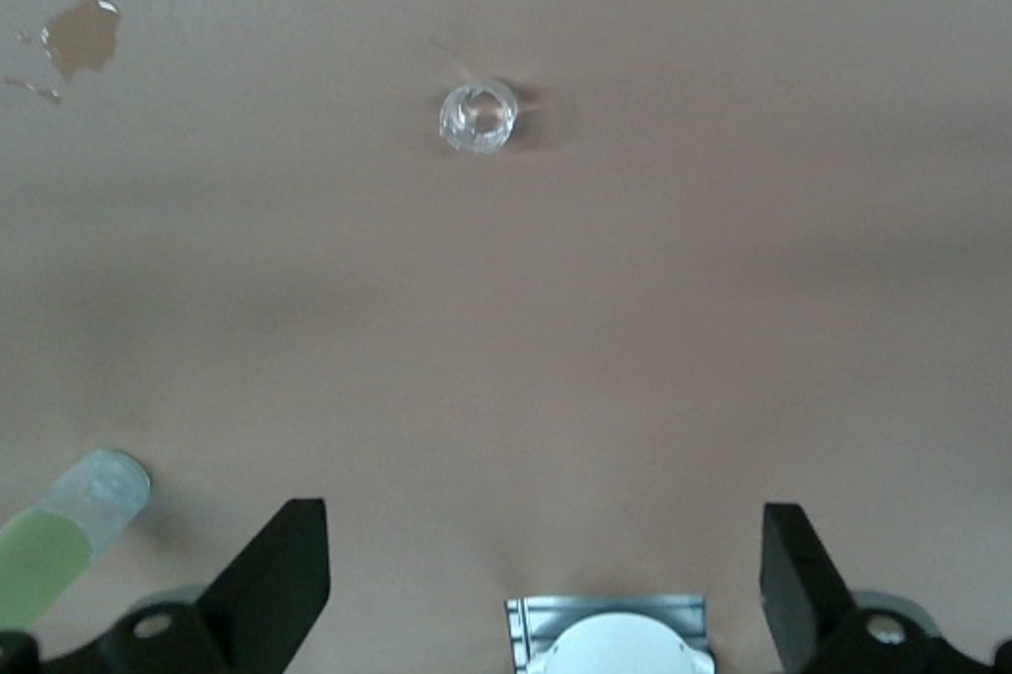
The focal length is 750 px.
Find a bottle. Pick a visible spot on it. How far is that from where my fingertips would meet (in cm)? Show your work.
Where the fingertips would meet: pixel (551, 519), depth ≈ 16.4 cm
Bottle: pixel (50, 542), depth ≈ 59.5 cm
Ahead = object depth - fingertip depth = 59.5 - 16.4 = 43.1 cm
Right of the fingertips ≈ -43.4 cm
Down from the fingertips ≈ 17.8 cm
Straight-line distance = sqrt(ahead^2 + right^2 + down^2) = sqrt(43.1^2 + (-43.4)^2 + 17.8^2) = 63.7 cm
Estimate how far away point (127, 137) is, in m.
0.58
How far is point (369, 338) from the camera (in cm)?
64.0
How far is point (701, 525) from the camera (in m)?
0.70
